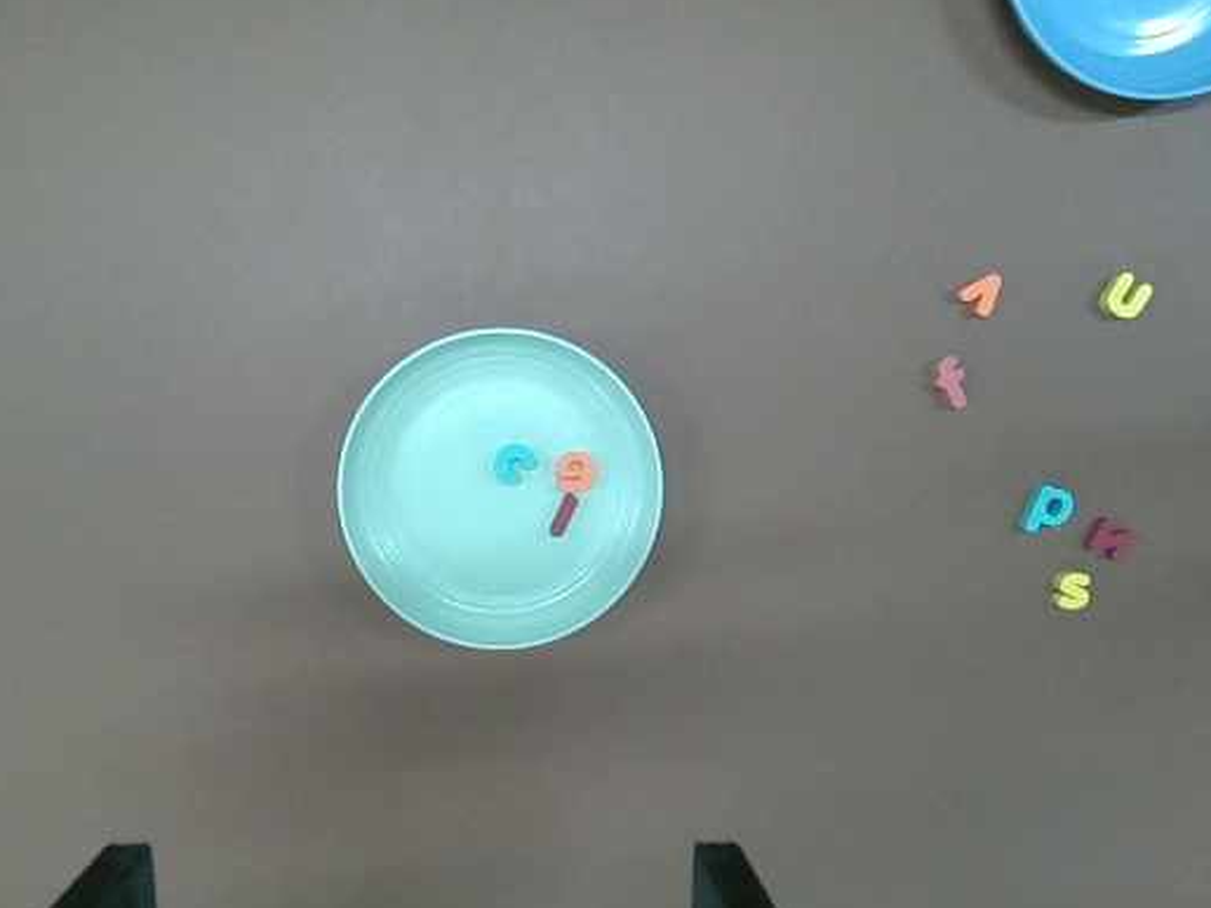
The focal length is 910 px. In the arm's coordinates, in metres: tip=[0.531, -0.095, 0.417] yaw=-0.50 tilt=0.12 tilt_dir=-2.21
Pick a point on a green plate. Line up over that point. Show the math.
Green plate: pixel (447, 525)
Going straight down, the gripper lands at: (478, 484)
Gap right in the image ≈ -0.020 m
Gap up in the image ≈ -0.026 m
Image right, in the arm's axes = (cos(yaw), sin(yaw)) = (cos(-0.50), sin(-0.50)) = (0.878, -0.479)
Image up, in the arm's axes = (-sin(yaw), cos(yaw)) = (0.479, 0.878)
Move = gap right * image right + gap up * image up = -0.020 * (0.878, -0.479) + (-0.026) * (0.479, 0.878) = (-0.030, -0.013) m
Goal = tip + move = (0.531, -0.095) + (-0.030, -0.013) = (0.501, -0.108) m
Length of the move = sqrt((-0.030)^2 + (-0.013)^2) = 0.033 m
Lined up already (within 0.02 m)? 0.033 >= 0.02, so no
